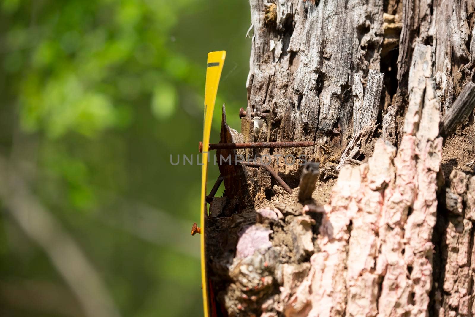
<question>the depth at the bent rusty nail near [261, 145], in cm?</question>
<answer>Roughly 35.1cm.</answer>
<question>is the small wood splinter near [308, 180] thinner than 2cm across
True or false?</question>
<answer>True.</answer>
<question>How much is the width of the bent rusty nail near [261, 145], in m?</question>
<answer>Roughly 0.003m.</answer>
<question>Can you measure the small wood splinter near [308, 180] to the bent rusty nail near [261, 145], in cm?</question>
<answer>Roughly 7.5cm.</answer>
